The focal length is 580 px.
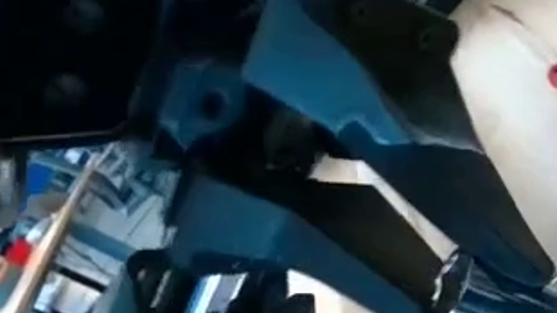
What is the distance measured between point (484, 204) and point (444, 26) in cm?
5.9

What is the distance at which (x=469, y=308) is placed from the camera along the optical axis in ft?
0.332

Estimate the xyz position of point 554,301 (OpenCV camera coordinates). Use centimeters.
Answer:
(5.1, 2.7, 9.9)

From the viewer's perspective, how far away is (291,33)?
12.7 cm

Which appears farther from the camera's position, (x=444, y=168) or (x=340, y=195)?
(x=340, y=195)

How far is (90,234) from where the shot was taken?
3.924m

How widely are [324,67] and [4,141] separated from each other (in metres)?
0.070

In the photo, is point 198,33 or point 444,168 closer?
point 444,168

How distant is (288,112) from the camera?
0.518ft

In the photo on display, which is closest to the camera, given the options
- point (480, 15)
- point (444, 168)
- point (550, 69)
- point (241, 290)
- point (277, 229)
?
point (444, 168)

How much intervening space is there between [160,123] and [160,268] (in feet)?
0.157

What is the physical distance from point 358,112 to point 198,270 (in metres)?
0.060

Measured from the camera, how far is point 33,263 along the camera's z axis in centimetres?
316.0

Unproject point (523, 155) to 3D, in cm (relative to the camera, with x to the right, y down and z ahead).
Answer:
(14.9, -0.2, 33.7)

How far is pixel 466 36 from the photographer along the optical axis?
0.493 m

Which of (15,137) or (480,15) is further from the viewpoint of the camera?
(480,15)

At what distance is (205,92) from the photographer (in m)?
0.148

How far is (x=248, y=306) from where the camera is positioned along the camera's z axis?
19.8 cm

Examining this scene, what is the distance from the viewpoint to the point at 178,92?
0.148 m

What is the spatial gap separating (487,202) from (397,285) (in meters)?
0.026

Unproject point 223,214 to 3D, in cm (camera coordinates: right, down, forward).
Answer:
(-1.2, 1.4, 14.3)

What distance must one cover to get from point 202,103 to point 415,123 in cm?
5.3

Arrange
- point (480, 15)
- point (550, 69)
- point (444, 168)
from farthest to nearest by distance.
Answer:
point (480, 15)
point (550, 69)
point (444, 168)
